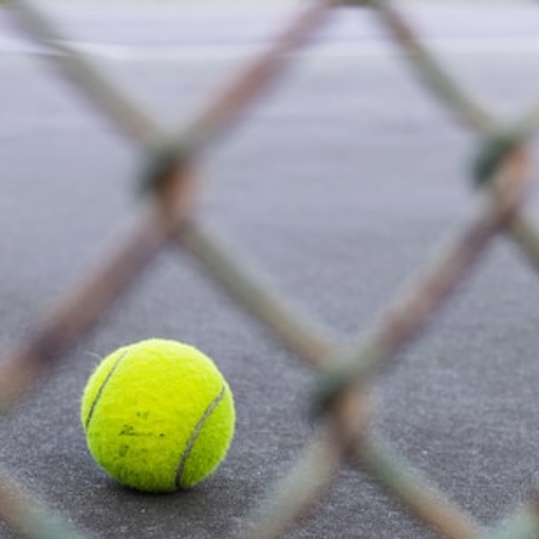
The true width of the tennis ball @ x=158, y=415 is 2.6 in.
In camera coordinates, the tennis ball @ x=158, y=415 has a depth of 33.1 in.
